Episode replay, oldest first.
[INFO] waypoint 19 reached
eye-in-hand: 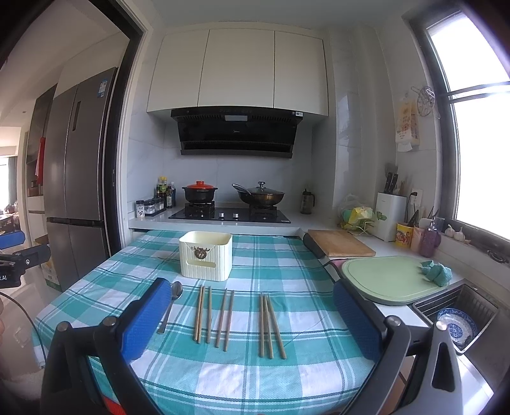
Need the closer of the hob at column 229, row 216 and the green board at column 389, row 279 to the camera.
The green board, I think.
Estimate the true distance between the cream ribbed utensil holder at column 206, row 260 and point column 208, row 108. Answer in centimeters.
Estimated: 101.1 centimetres.
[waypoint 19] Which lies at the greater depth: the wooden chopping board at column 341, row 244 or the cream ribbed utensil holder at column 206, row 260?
The wooden chopping board.
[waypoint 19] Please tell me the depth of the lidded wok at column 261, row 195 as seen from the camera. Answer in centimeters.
The depth is 122.3 centimetres.
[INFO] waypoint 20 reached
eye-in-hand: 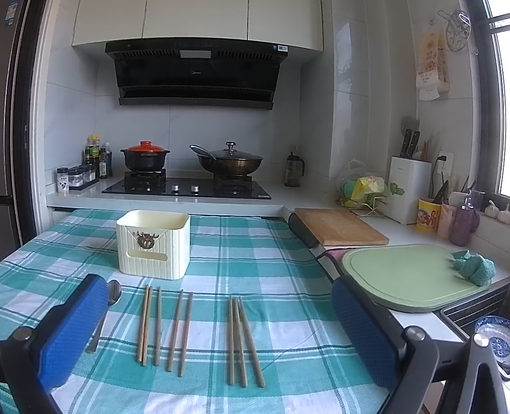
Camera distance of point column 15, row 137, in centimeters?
Approximately 76.5 centimetres.
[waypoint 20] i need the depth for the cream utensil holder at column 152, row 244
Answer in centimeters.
55.9 centimetres.
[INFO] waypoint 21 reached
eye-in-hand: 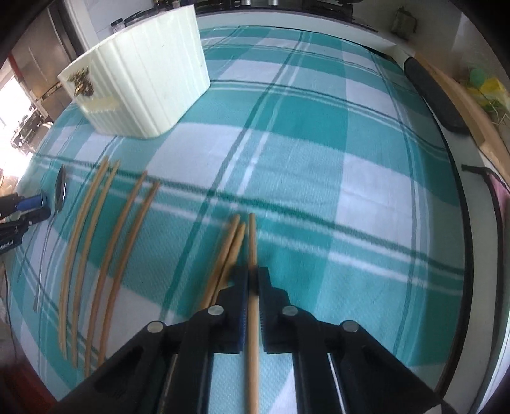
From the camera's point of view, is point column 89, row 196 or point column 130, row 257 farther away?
Point column 89, row 196 is further away.
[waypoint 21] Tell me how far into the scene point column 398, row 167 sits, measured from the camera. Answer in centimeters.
Estimated at 15.3 centimetres.
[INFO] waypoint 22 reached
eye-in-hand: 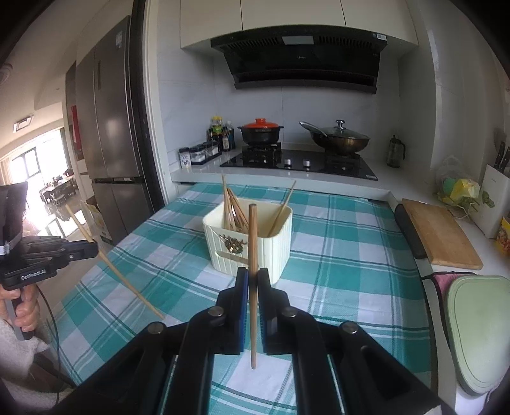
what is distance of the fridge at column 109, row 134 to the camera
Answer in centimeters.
I'd say 90.1 centimetres.
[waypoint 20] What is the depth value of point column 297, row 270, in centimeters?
About 68.9 centimetres.
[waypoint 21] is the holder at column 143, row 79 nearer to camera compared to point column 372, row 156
yes
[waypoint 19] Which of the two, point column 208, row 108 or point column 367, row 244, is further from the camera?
It's point column 208, row 108.
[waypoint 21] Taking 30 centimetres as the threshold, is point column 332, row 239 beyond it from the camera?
no
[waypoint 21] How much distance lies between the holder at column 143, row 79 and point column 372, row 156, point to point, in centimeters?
That's roughly 22.5 centimetres.
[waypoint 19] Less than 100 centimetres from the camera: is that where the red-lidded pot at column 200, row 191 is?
no
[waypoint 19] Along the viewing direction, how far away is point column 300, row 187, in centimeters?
About 160.1 centimetres from the camera.
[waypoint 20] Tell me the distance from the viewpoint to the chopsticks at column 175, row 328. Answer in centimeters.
I'd say 42.8 centimetres.
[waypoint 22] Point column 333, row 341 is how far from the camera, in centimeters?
It's roughly 6.4 centimetres from the lens.
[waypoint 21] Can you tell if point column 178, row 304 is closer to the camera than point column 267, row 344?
no
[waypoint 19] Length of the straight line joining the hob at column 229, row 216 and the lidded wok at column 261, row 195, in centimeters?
approx 24.6 centimetres
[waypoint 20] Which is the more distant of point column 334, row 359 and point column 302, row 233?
Point column 302, row 233 sits farther back.
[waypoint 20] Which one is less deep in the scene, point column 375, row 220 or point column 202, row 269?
It looks like point column 202, row 269 is nearer.
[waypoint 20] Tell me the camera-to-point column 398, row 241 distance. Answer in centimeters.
76.6 centimetres or so.
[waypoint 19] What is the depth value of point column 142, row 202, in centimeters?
Depth: 109.8 centimetres.
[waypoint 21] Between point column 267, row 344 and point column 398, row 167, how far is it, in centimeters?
~19.7 centimetres
